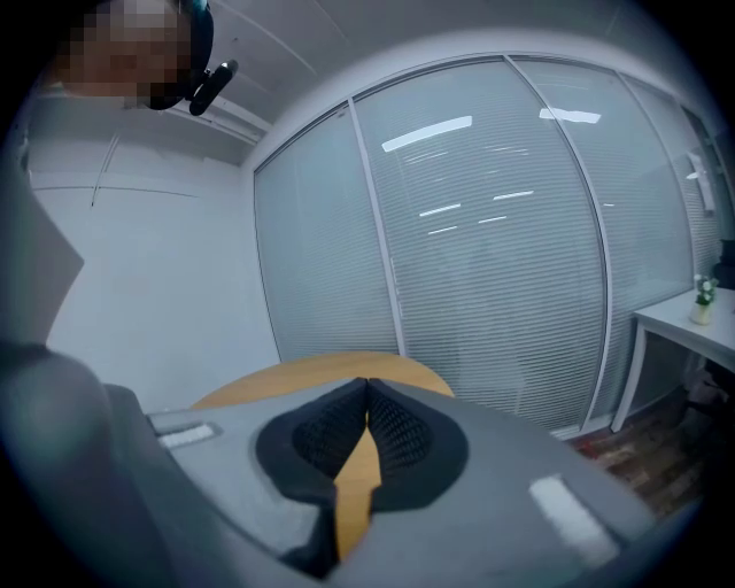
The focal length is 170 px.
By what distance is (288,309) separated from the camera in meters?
1.246

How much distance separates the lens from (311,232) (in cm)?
108.4

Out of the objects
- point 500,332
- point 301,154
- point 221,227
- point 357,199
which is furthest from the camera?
point 221,227

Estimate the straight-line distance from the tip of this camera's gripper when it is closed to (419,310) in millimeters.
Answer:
775

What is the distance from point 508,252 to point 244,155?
2.616m

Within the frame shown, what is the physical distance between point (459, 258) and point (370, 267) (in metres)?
0.454

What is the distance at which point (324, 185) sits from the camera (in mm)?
1009

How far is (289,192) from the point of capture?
1149mm

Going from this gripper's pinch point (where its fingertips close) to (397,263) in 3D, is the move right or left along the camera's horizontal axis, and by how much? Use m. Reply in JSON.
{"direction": "right", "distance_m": 0.156}

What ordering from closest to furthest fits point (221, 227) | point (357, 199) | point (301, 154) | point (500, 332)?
point (500, 332) < point (357, 199) < point (301, 154) < point (221, 227)

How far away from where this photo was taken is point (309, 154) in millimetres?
1044

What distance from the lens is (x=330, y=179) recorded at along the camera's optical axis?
98.7 cm

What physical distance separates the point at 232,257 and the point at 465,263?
1839 millimetres

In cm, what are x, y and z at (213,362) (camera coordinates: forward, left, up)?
(104.7, 123.2, -54.9)

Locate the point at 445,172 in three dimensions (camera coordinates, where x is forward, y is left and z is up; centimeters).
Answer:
(70.7, -37.5, 59.0)

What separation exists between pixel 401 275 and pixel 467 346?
18.86 inches

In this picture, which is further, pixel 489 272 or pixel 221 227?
pixel 221 227

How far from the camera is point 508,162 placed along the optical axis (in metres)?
0.569

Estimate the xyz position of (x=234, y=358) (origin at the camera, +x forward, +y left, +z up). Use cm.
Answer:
(121.3, 113.9, -56.0)

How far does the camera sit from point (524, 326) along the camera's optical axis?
0.626 metres

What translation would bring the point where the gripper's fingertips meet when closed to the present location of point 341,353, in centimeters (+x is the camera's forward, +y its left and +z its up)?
(83.7, 14.4, -28.6)

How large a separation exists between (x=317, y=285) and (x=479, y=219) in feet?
3.211

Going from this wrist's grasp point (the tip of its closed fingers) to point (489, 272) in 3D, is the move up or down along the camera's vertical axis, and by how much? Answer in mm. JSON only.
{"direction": "up", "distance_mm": 145}

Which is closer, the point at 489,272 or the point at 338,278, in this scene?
the point at 489,272

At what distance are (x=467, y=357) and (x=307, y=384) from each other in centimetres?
74.5

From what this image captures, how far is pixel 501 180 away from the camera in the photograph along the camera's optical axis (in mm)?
602

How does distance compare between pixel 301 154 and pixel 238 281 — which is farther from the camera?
pixel 238 281
